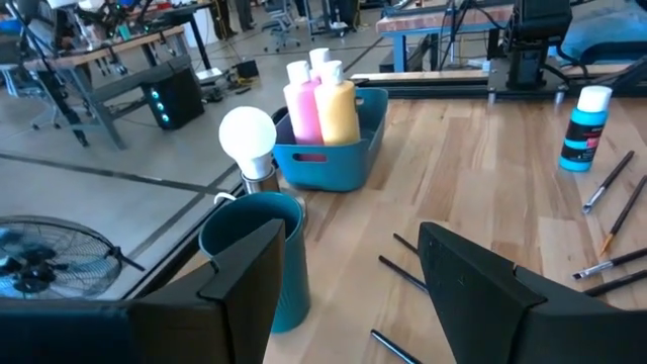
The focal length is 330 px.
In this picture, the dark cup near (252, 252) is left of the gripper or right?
left
